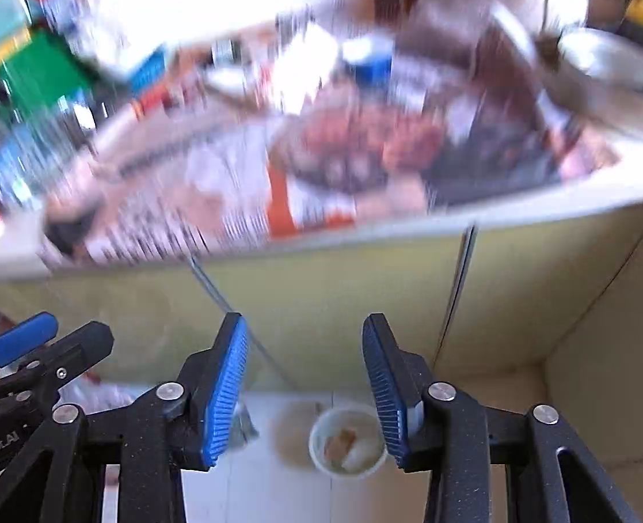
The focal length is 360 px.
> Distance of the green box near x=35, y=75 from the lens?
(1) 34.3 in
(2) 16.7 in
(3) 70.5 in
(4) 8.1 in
2
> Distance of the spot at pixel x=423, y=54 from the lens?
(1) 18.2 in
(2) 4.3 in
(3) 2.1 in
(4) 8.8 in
1
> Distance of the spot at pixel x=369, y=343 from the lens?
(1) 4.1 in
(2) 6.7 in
1
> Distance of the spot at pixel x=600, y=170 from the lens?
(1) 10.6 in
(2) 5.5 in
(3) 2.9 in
1
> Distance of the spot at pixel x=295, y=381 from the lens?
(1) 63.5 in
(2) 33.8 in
2
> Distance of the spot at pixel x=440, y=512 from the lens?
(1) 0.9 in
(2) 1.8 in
2
